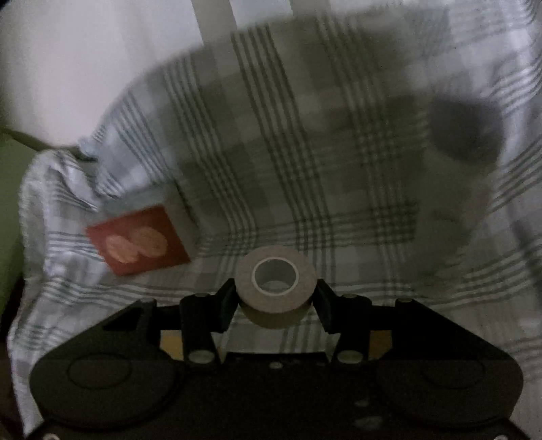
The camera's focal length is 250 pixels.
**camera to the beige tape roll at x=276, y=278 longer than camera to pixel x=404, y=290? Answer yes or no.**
no

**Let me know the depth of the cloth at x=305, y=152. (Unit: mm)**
258 millimeters

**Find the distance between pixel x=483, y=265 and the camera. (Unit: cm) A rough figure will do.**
19 centimeters

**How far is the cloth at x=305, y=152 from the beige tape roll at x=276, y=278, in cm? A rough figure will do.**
16 centimeters

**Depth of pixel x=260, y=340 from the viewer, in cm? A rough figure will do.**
21 centimeters

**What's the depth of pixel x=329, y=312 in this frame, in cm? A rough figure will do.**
10 centimeters

